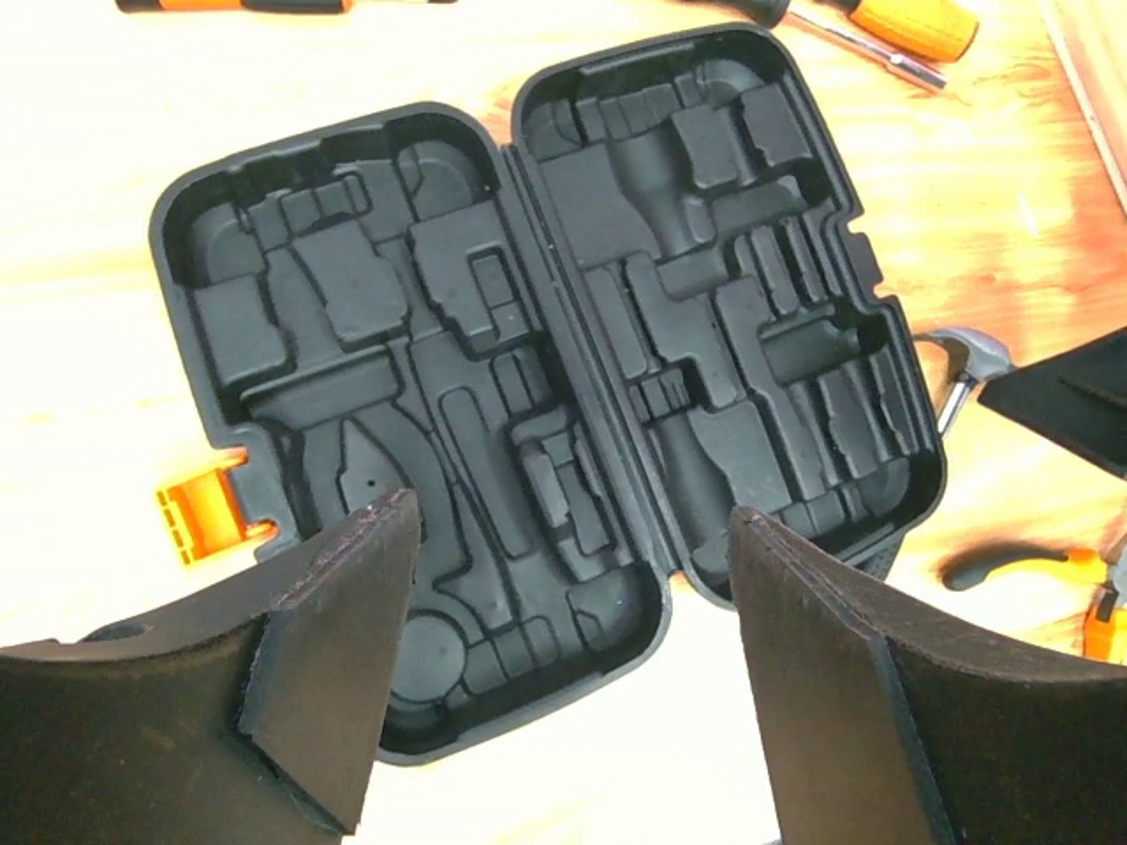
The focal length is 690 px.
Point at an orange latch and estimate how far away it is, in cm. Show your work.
Location: (201, 511)
Opposite edges: (199, 473), (230, 549)
Apparent span = sqrt((230 - 199)^2 + (549 - 473)^2) = 82 px
Actual span: about 3.4 cm
Depth = focal length * actual span / apparent span = 690 * 3.4 / 82 = 28.6 cm
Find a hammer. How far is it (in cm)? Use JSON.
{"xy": [979, 356], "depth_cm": 35.3}
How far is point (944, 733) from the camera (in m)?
0.061
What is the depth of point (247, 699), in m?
0.074
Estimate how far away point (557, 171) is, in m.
0.312
